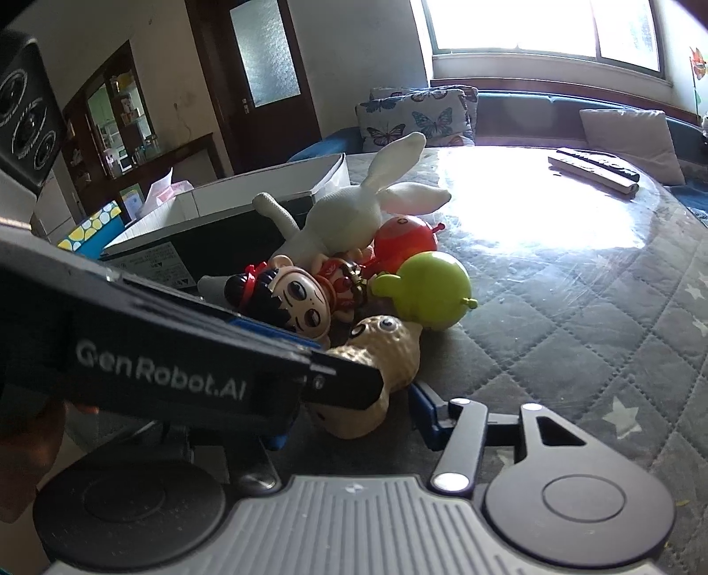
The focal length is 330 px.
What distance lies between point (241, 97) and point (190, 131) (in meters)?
0.529

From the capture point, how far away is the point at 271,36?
186.6cm

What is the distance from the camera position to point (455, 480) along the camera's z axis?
0.184 feet

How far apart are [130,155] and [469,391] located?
3867mm

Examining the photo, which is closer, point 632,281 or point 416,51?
point 632,281

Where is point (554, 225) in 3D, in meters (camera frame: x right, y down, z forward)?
(0.205, -0.083, 0.285)

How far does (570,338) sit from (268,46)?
284.9 cm

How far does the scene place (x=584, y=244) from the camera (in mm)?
251

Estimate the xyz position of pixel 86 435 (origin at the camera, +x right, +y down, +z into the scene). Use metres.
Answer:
(-0.217, 0.104, 0.186)

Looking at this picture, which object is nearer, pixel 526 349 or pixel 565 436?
pixel 565 436

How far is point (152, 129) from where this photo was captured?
2.343 metres

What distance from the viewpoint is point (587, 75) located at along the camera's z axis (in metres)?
1.490

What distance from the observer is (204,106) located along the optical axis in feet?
6.925

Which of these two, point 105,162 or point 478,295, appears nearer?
point 478,295

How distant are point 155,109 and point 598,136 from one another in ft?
11.185

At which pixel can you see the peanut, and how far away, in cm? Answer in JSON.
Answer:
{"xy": [381, 354], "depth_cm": 15.4}

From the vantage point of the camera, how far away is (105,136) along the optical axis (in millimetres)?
2897

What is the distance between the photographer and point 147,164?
1.860 m
